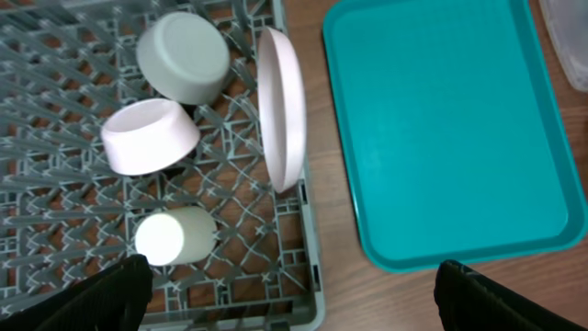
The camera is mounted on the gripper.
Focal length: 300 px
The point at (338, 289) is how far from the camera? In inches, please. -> The depth is 16.4 in.
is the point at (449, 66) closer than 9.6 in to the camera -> No.
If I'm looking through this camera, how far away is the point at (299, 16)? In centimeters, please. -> 47.6 cm or so.
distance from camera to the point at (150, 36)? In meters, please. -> 0.353 m, roughly.
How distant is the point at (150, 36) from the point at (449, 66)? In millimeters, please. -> Looks like 417 mm.
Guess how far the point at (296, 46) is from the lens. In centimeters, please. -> Approximately 46.9 cm.
